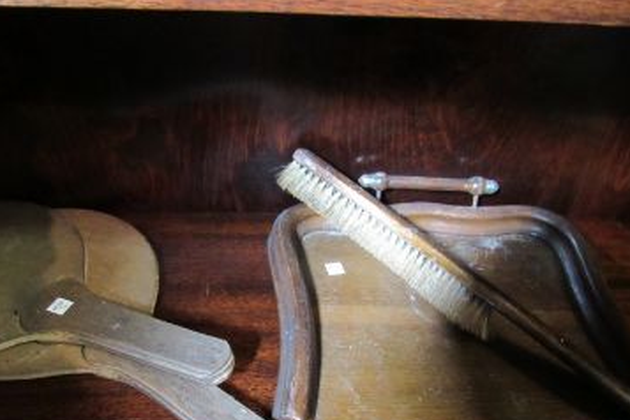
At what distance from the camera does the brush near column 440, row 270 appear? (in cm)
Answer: About 50.0 centimeters.
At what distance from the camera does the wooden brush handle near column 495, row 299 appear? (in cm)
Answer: About 47.4 centimeters.
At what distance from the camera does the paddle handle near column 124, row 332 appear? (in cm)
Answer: About 42.4 centimeters.
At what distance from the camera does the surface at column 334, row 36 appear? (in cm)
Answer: About 48.6 centimeters.
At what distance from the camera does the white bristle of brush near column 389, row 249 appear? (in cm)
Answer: About 52.2 centimeters.
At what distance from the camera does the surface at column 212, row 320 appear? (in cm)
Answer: About 47.5 centimeters.
